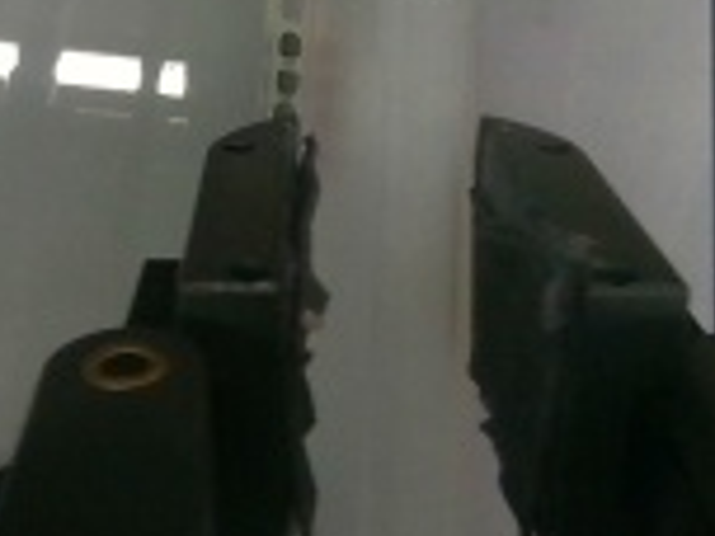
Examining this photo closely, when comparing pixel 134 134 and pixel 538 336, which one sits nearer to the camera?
pixel 538 336

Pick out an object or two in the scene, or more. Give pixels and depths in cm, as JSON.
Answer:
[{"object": "flat white phone-like slab", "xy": [397, 129], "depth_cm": 9.5}]

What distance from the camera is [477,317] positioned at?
94 millimetres

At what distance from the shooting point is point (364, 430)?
92 mm

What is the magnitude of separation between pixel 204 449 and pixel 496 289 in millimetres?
35

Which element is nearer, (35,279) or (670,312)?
(670,312)

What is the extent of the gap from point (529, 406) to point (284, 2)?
0.113m

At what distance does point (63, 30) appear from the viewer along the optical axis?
0.176 metres

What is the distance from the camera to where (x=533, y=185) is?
9.0 cm

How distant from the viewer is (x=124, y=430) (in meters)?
0.066

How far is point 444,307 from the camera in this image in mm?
94

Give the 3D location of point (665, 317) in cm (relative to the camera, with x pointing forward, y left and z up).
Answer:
(7.7, -2.2, -0.3)

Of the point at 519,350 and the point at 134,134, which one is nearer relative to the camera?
the point at 519,350

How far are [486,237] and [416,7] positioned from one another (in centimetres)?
2.3

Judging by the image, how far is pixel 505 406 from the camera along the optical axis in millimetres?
89

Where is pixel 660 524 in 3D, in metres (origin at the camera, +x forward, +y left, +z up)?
(0.078, -0.022, -0.018)

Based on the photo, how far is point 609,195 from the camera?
0.292ft
